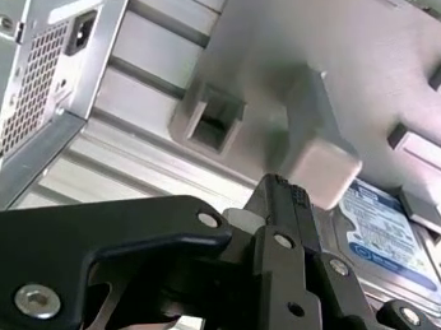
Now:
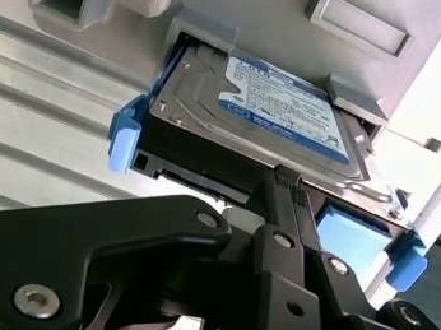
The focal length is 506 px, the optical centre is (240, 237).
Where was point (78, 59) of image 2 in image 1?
[198, 162]
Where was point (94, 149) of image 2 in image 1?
hidden
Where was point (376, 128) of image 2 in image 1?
[440, 236]
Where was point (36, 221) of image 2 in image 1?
on the gripper
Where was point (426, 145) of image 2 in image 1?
out of view
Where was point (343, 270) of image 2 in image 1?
on the gripper
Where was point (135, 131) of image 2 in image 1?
hidden
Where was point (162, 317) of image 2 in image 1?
on the gripper
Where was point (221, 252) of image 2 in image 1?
on the gripper
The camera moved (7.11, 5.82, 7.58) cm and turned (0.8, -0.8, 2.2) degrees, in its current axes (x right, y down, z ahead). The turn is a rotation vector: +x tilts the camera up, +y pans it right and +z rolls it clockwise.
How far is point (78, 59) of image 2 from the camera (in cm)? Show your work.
Match in image 1: (198, 162)
Lens distortion: small
Without the rotation = (198, 162) rotated by (-0.8, 0.8, -2.2) degrees = (202, 171)
Disparity in x = 202 - 78 = 124 px
Pixels from centre = 202 - 240 = -38 px
Depth = (focal length · move right - pixels from centre · move ahead) / disparity = (506 · 7.11 - (-38) · 7.58) / 124 = (3597.66 - (-288.04)) / 124 = 3885.7 / 124 = 31.3 cm
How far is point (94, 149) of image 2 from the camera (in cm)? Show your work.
Match in image 1: hidden, so can't triangulate
Depth ≈ 33.6 cm
